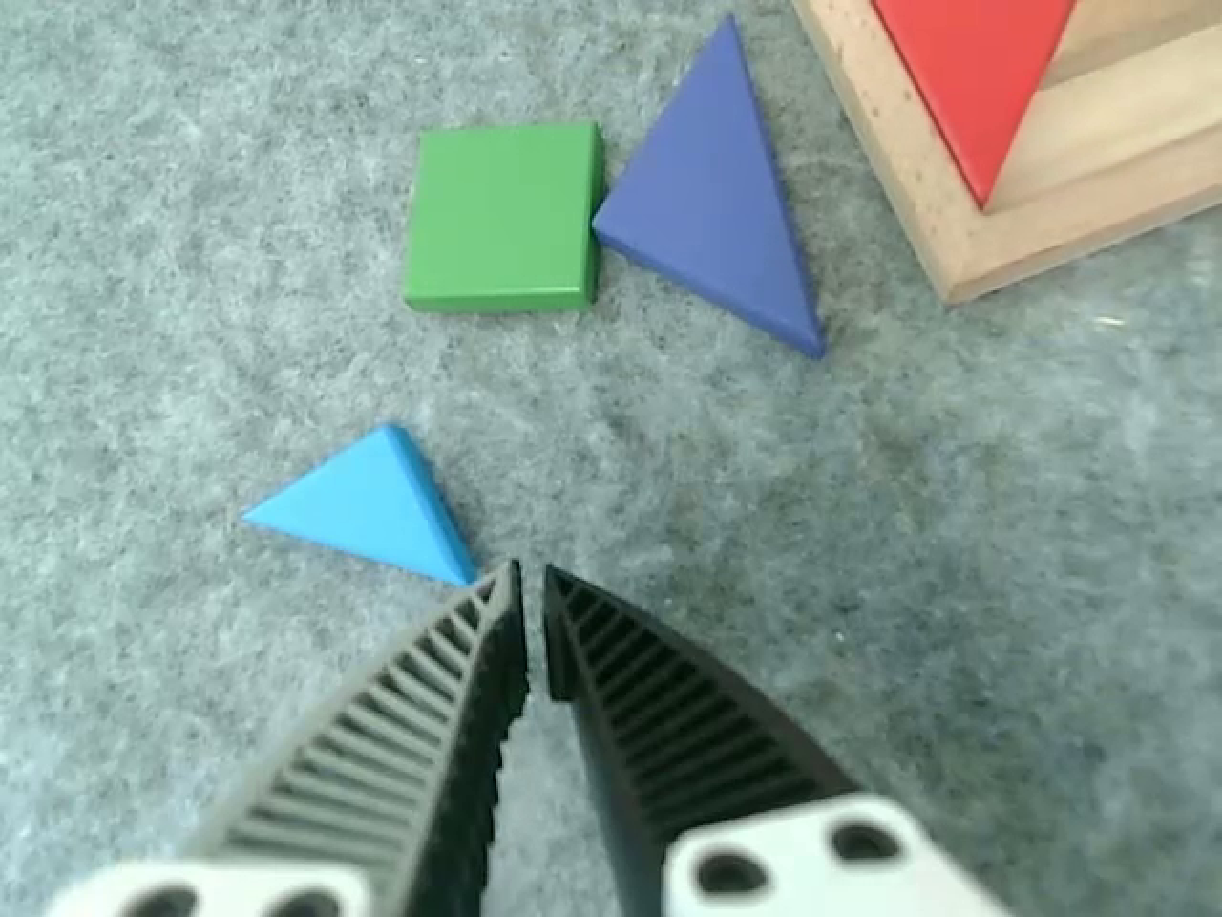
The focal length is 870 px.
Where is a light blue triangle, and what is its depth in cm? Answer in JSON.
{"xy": [365, 505], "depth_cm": 15.0}
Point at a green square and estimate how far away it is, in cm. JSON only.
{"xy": [501, 214], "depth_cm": 16.1}
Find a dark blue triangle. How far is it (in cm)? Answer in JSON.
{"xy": [716, 191], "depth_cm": 15.5}
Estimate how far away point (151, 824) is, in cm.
15.5
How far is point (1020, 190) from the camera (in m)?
0.143
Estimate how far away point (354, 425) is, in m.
0.163
